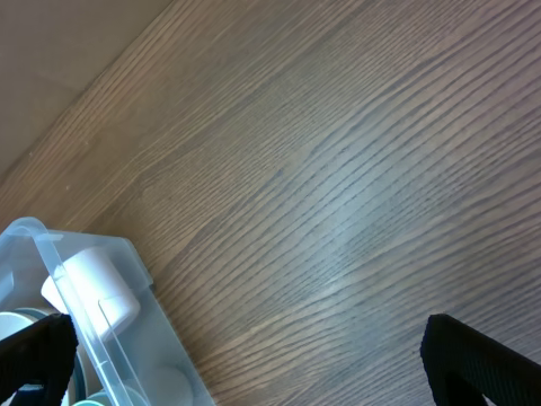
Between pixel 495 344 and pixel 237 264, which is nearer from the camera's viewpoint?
pixel 495 344

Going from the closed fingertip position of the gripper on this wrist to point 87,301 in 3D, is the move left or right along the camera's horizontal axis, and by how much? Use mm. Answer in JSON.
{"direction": "left", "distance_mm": 150}

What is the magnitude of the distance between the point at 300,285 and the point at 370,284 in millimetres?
67

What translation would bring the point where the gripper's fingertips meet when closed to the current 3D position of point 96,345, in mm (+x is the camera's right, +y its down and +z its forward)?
(-132, 80, 187)

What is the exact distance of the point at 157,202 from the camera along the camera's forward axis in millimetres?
430

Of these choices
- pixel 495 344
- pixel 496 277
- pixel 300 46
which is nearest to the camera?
pixel 495 344

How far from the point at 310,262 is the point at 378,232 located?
2.77 inches

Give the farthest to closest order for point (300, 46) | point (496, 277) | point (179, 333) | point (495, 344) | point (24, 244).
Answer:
point (179, 333)
point (300, 46)
point (24, 244)
point (496, 277)
point (495, 344)

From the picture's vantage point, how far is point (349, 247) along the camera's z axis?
355 mm

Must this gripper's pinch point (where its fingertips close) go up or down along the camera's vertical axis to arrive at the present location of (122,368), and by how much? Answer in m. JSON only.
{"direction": "down", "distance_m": 0.101}

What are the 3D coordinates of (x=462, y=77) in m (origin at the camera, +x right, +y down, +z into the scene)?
(0.169, -0.111, 0.333)

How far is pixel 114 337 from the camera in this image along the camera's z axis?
0.31 m

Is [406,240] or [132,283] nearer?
[406,240]

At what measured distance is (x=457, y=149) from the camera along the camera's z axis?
0.33 m

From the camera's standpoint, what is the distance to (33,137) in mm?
497

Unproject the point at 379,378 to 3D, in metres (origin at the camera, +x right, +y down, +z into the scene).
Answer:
(0.099, 0.160, 0.341)

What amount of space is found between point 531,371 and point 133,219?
43.2 cm

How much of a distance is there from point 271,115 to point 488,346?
0.34 metres

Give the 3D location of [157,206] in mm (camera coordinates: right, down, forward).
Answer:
(-136, 5, 430)

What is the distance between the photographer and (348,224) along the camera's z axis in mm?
357

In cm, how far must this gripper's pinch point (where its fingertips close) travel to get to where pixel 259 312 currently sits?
29.7

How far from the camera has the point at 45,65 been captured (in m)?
0.42

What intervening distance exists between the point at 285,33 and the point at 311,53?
0.04 meters

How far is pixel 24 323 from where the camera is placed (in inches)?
14.24

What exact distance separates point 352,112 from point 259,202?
0.423 ft

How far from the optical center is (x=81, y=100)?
0.48 meters
